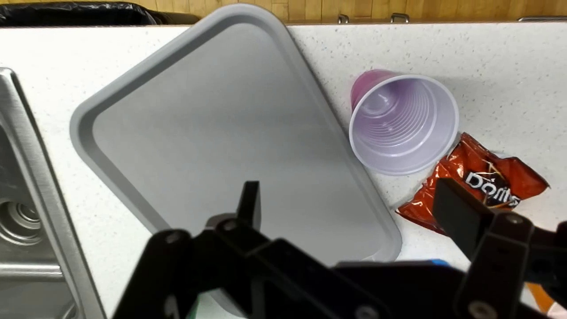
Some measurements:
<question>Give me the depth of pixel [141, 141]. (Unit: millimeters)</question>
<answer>Somewhere near 415mm.</answer>
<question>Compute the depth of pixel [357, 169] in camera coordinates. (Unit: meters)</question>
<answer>About 0.418m from the camera.</answer>
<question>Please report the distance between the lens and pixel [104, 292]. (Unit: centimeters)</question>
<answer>Approximately 53.8cm.</answer>
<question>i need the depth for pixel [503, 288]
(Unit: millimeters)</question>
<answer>Estimated at 75mm.</answer>
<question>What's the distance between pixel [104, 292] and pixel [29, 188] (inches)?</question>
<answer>I get 8.2in.</answer>
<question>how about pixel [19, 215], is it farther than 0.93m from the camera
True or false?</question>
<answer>false</answer>
